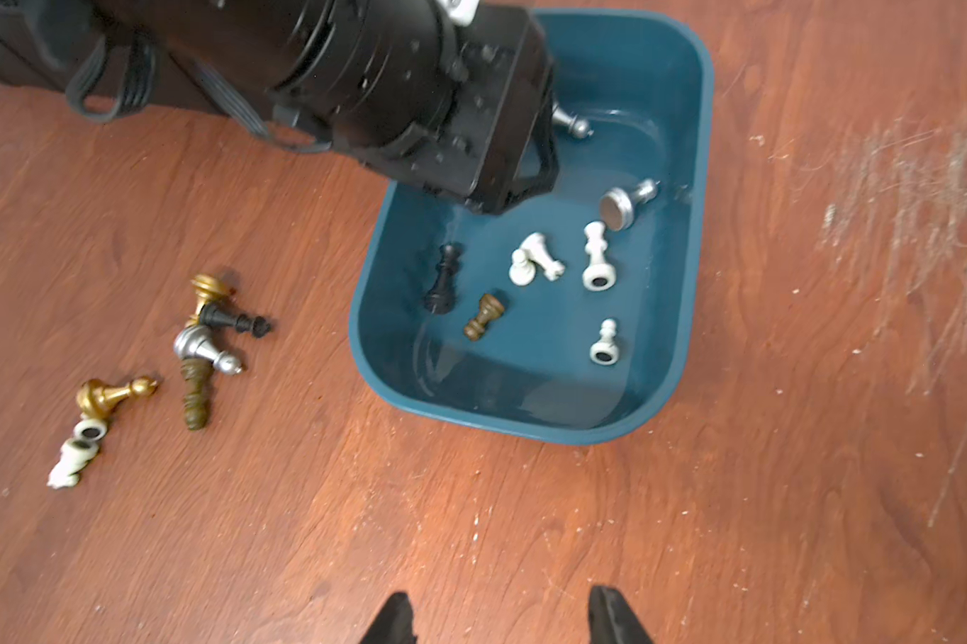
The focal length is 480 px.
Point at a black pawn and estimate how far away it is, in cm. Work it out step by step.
Location: (438, 301)
Edges: (434, 314), (457, 246)
Span in pixels = √((457 - 434)² + (314 - 246)²) = 72 px
Real span ≈ 4.5 cm
Depth = focal length · real span / span in pixels = 480 · 4.5 / 72 = 30.0 cm
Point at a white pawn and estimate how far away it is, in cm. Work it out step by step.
Location: (598, 278)
Edges: (599, 221), (599, 290)
Span in pixels = 290 - 221 = 69 px
Real span ≈ 4.2 cm
Depth = focal length · real span / span in pixels = 480 · 4.2 / 69 = 29.2 cm
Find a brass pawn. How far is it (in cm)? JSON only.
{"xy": [98, 399], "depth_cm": 30.6}
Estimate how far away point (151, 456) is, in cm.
30.6
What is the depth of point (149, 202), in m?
0.384
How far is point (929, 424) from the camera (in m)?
0.245
